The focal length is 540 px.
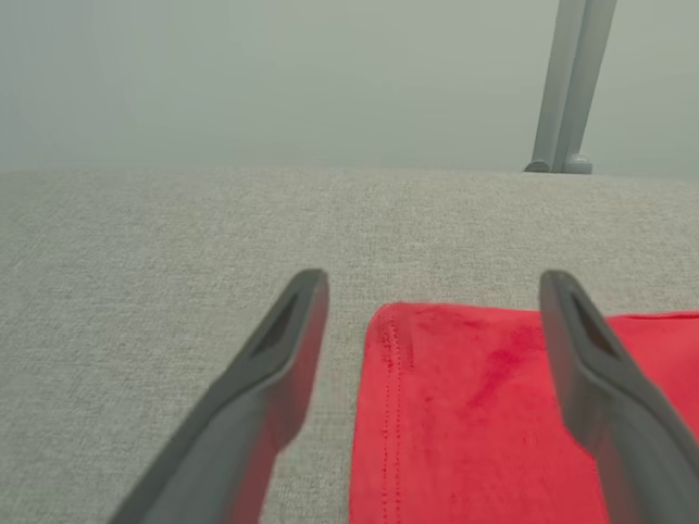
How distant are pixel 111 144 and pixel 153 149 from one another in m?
0.06

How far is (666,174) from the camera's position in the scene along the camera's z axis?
2.305 ft

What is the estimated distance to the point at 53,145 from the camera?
2.459ft

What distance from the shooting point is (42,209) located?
36.9cm

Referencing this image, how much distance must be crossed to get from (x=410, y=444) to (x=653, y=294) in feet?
0.53

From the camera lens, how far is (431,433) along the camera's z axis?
20.2 cm

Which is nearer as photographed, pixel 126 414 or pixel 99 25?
pixel 126 414

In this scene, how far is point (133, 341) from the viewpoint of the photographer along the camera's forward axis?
0.26 metres

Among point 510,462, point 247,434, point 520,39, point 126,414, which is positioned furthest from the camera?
point 520,39

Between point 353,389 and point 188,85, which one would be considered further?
point 188,85

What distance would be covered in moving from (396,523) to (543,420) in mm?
70

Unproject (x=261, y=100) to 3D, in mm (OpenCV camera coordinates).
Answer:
(-109, -204, 687)

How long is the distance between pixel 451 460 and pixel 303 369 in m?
0.13

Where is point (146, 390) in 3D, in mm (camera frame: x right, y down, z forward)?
(-84, 54, 233)

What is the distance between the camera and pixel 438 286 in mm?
277

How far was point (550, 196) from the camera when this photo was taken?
367mm

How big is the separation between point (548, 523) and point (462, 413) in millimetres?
50

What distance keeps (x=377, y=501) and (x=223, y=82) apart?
0.60 meters

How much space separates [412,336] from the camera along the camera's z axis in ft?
0.78

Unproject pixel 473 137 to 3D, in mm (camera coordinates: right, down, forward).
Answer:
(165, -166, 689)

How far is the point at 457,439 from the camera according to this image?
0.655 feet

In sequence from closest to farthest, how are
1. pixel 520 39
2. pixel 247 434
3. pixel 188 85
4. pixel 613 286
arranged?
pixel 247 434 → pixel 613 286 → pixel 520 39 → pixel 188 85
